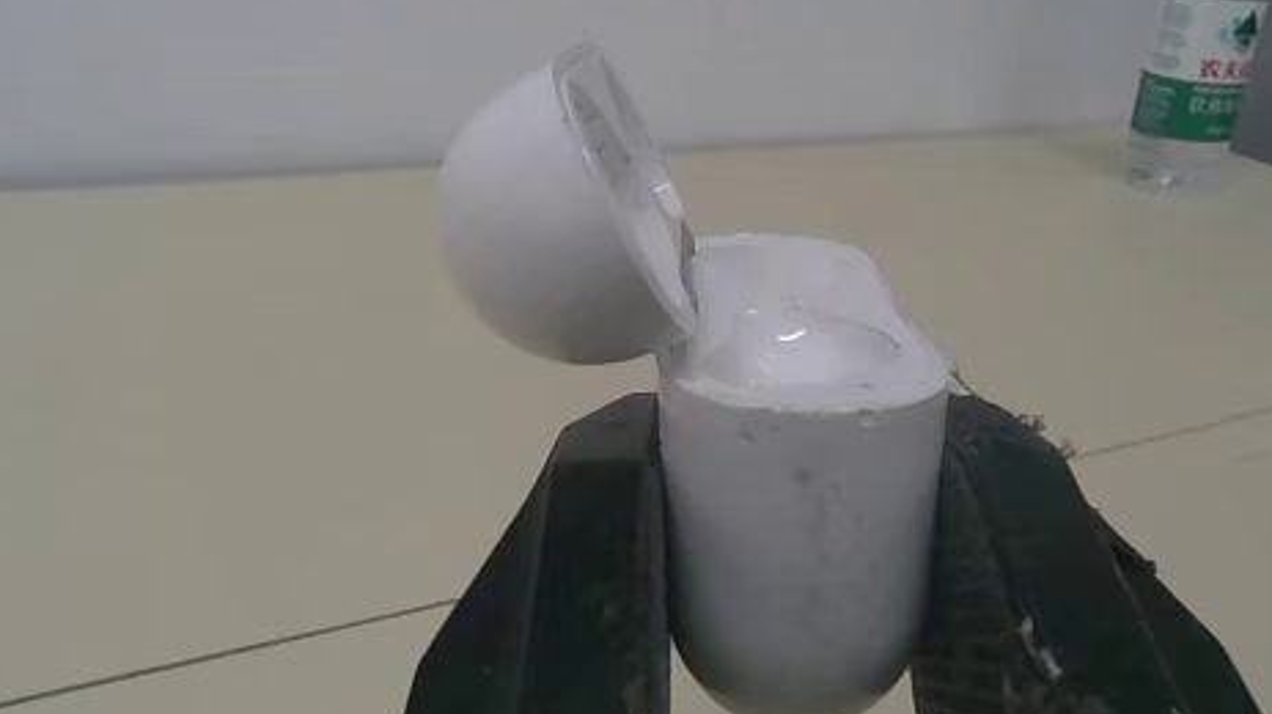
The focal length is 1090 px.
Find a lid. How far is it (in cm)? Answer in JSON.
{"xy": [567, 240], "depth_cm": 7.1}
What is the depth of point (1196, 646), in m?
0.07
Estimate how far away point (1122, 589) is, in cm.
6.7
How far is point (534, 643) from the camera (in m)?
0.06
